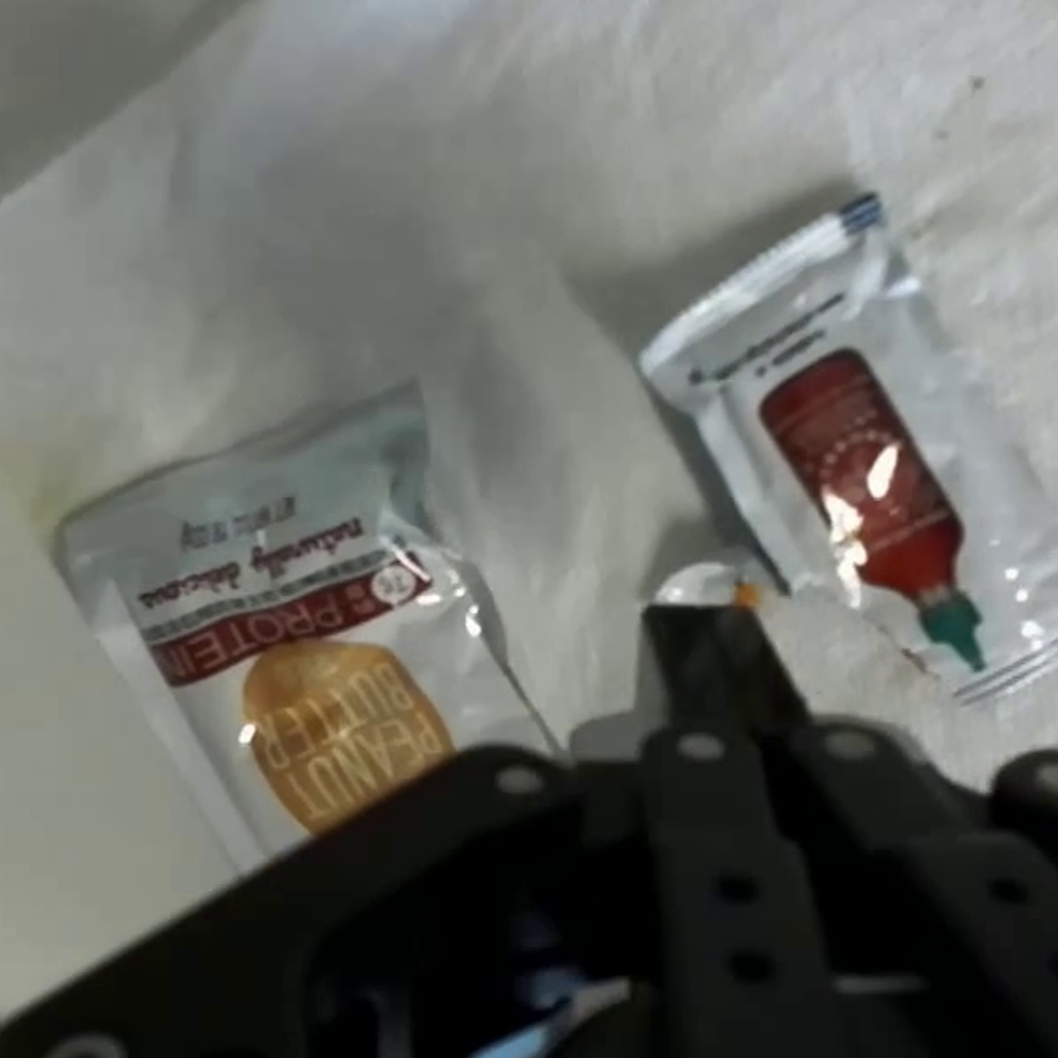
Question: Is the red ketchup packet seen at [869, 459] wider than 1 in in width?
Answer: Yes

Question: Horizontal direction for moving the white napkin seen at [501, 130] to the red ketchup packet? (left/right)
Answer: Right

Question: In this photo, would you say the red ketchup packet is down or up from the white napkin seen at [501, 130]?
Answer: Down

